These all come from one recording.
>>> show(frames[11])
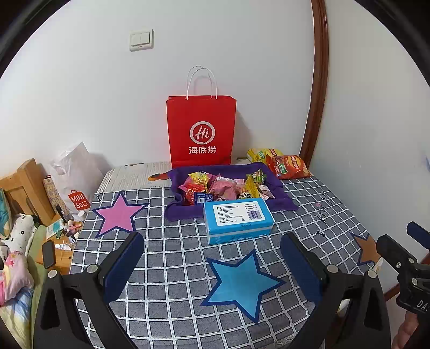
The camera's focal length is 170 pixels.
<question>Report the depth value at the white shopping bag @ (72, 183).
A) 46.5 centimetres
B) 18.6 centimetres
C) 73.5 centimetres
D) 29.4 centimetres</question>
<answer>A</answer>
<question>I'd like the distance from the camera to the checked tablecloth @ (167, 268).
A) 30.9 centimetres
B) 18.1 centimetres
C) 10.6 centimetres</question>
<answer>A</answer>
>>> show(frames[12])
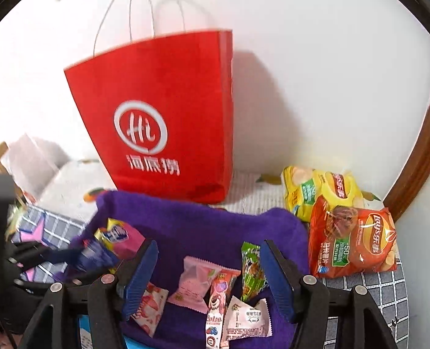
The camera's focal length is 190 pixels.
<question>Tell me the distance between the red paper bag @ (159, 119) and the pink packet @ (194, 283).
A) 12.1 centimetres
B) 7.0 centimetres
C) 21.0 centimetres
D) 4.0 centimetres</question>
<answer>C</answer>
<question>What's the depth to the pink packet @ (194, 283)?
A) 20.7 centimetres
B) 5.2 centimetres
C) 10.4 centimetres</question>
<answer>A</answer>
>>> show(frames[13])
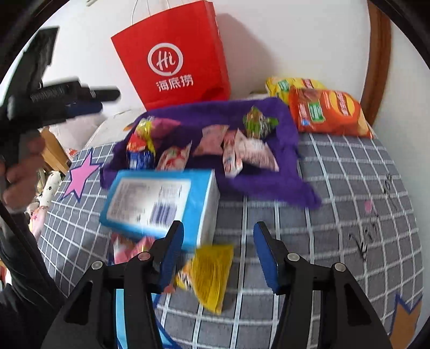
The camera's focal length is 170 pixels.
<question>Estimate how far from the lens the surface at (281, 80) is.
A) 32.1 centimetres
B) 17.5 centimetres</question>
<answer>A</answer>
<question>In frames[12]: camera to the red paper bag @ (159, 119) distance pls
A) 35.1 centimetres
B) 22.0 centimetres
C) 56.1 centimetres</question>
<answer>B</answer>
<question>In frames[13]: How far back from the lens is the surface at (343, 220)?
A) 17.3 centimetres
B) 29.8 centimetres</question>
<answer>A</answer>
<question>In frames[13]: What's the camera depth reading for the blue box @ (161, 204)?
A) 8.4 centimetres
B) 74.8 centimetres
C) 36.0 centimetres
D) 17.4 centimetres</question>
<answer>D</answer>
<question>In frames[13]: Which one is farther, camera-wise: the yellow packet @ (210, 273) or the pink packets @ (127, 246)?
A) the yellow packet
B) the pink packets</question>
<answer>B</answer>
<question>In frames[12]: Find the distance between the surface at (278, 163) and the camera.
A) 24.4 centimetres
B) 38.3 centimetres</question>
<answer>B</answer>
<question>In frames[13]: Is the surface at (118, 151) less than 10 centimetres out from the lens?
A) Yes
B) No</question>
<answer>B</answer>
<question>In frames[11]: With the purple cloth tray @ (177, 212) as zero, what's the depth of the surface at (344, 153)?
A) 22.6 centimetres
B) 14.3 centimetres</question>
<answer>B</answer>
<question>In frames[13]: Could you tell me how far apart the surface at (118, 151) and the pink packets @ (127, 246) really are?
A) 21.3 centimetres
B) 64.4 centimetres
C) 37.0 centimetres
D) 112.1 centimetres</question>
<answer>A</answer>
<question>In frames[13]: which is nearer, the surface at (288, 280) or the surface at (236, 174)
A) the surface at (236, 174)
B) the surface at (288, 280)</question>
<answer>B</answer>
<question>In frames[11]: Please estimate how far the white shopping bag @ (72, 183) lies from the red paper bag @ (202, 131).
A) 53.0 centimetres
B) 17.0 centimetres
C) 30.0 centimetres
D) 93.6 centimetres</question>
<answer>A</answer>
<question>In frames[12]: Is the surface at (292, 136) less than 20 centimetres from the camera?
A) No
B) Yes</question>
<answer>A</answer>
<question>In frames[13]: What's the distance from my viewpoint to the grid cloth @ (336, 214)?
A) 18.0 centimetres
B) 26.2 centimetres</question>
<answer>A</answer>
